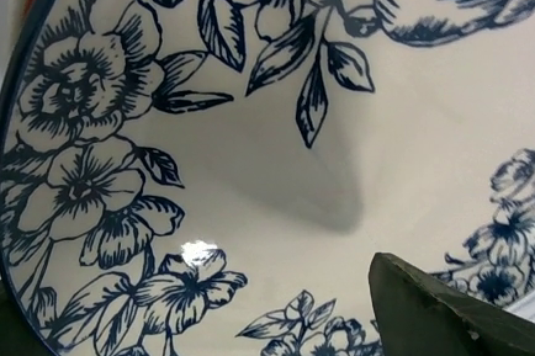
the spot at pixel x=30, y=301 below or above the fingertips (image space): below
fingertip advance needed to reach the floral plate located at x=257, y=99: 1.2 centimeters
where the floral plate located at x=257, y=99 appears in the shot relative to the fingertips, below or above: above
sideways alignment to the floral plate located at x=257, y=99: 1.0 centimeters to the right
